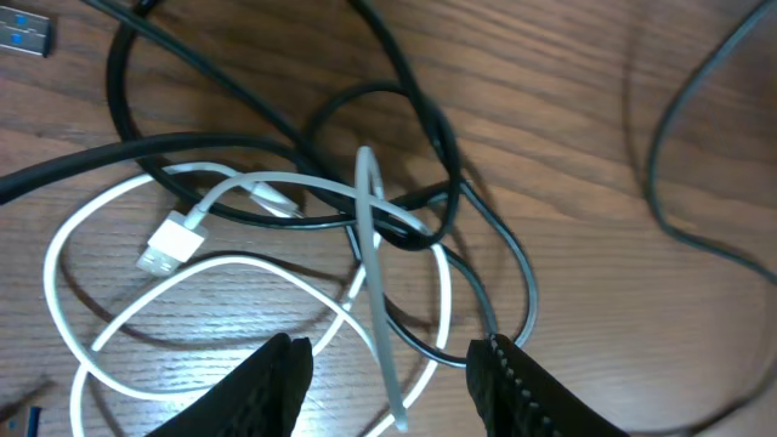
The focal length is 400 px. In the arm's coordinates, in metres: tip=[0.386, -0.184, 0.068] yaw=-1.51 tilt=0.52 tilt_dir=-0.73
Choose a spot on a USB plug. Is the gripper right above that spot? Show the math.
USB plug: pixel (176, 240)
Going straight down, the gripper lands at: (319, 281)
Offset right in the picture ≈ -0.052 m
Offset up in the picture ≈ 0.021 m
Picture right, in the arm's axes = (cos(yaw), sin(yaw)) = (cos(-1.51), sin(-1.51)) = (0.061, -0.998)
Picture up, in the arm's axes = (-sin(yaw), cos(yaw)) = (0.998, 0.061)
Move = offset right × picture right + offset up × picture up = -0.052 × (0.061, -0.998) + 0.021 × (0.998, 0.061) = (0.018, 0.053) m
Target = tip + move = (0.386, -0.184) + (0.018, 0.053) = (0.404, -0.131) m
Length of the move = √(0.018² + 0.053²) = 0.056 m
Lined up (within 0.02 m)? 0.056 ≥ 0.02, so no
